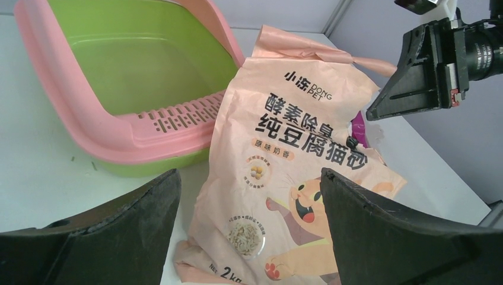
[request] Does dragging the large rectangular plastic litter box at (137,59) leftward take it away from the middle of the image?
[reply] Yes.
[request] Is the large rectangular plastic litter box at (137,59) closest to the right or left edge of the photo?
[reply] Left.
